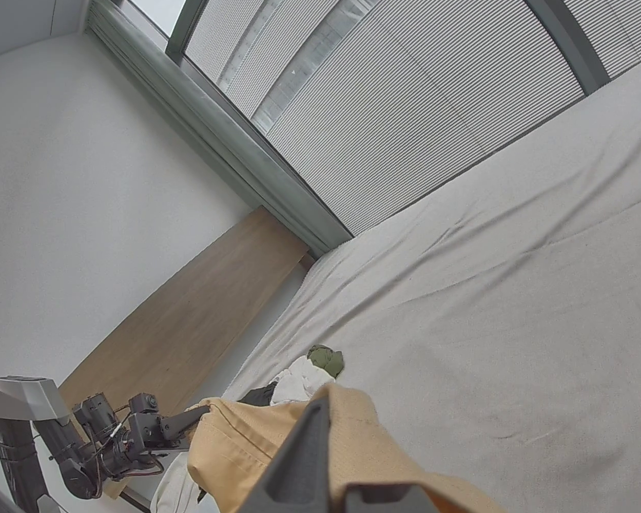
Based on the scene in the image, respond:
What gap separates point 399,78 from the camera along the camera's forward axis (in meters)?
0.99

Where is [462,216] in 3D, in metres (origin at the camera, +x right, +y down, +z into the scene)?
(0.398, -0.114, 0.690)

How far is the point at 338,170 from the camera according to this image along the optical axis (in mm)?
1367

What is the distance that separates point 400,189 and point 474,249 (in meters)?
0.81

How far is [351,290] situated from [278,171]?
0.81 metres

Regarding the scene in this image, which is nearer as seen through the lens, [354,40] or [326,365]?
[326,365]

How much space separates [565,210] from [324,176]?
1191mm

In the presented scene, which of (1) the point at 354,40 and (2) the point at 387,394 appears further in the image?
(1) the point at 354,40

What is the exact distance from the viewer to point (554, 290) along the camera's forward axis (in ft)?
0.97

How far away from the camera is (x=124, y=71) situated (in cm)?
132.9

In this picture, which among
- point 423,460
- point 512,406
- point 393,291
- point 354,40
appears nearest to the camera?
point 512,406

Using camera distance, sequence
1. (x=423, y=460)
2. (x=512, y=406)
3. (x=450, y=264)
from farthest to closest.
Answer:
(x=450, y=264), (x=423, y=460), (x=512, y=406)

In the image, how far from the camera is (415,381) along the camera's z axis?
0.38 m

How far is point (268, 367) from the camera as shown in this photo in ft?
2.79

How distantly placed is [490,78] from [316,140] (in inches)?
34.29

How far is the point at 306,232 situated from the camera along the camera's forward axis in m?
1.51

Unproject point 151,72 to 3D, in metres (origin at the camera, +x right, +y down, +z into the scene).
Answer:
(-0.995, -1.066, 1.214)

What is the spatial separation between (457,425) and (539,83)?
122.3cm

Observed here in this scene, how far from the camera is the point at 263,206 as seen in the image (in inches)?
60.63

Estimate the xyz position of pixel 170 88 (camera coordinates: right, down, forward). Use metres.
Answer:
(-0.855, -0.941, 1.244)

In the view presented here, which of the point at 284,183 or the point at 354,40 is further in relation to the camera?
the point at 284,183

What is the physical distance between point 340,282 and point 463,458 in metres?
0.80

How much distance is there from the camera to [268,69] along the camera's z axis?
120.9 centimetres
